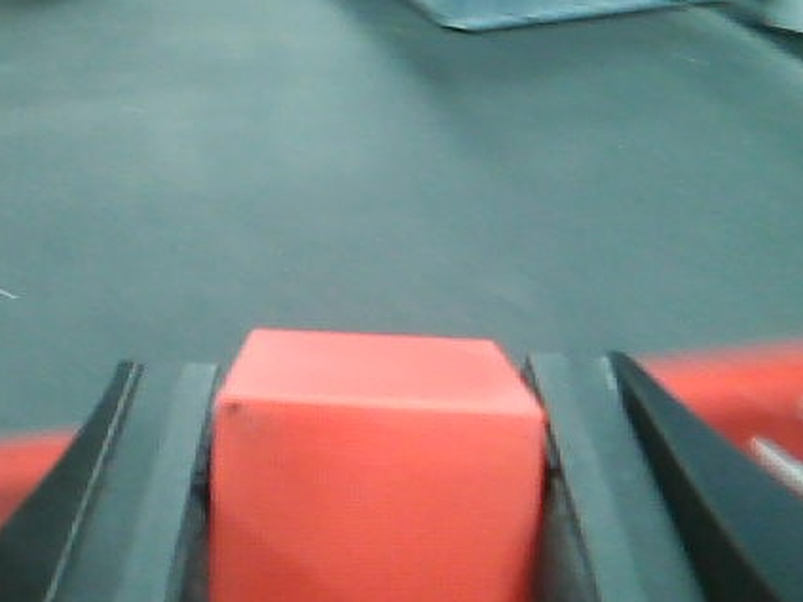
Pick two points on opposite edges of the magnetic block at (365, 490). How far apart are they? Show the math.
Real span: about 3.2 cm
Edge pixels: (209, 490), (543, 490)
Span in pixels = 543 - 209 = 334 px
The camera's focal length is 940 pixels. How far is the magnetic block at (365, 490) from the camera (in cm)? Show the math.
Distance = focal length * real span / span in pixels = 940 * 3.2 / 334 = 9.0 cm
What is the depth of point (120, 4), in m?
1.377
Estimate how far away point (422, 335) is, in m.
0.634
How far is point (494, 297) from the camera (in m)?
0.672
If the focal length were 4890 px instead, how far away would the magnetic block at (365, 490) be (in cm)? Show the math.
Distance = focal length * real span / span in pixels = 4890 * 3.2 / 334 = 46.9 cm
